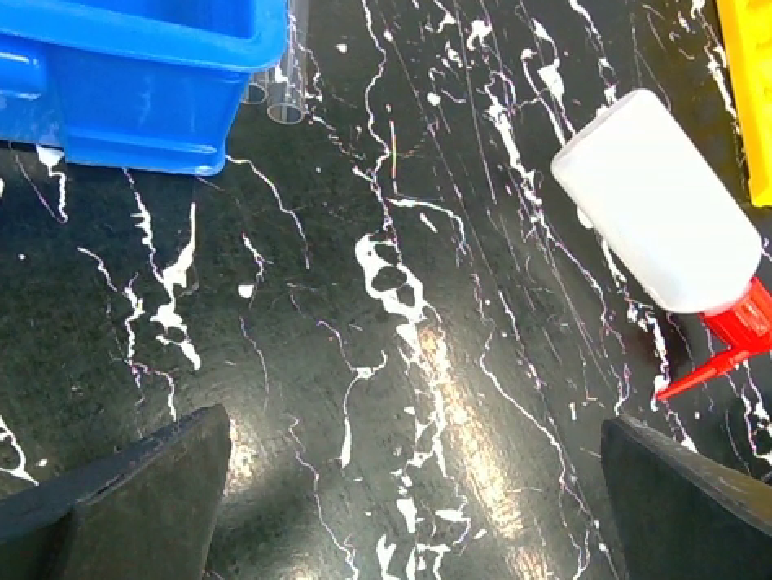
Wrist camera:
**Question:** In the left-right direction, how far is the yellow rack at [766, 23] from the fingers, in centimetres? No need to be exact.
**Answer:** 23 right

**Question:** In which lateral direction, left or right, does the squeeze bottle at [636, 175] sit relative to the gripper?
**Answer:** right

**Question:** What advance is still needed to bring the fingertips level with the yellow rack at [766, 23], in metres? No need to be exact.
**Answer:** 0.36

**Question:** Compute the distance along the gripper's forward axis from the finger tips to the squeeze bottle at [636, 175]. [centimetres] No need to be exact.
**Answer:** 17

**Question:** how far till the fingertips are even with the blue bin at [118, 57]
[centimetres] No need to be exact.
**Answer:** 9

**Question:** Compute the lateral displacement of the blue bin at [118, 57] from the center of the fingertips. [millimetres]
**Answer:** 81 left

